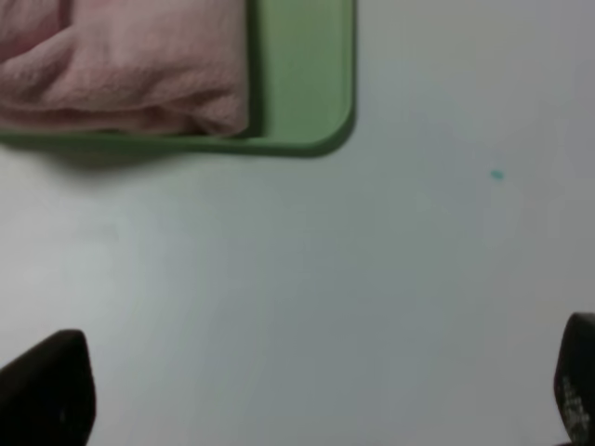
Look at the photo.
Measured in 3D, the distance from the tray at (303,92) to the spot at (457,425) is 0.23 m.
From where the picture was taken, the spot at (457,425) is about 0.33 m away.
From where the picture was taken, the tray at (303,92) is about 0.38 m away.
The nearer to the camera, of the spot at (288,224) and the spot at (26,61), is the spot at (26,61).
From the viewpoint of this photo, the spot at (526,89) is 0.40 m away.
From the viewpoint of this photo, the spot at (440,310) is 0.35 m away.
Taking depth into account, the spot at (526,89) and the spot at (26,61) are 0.31 m apart.
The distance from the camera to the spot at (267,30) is 0.40 m.
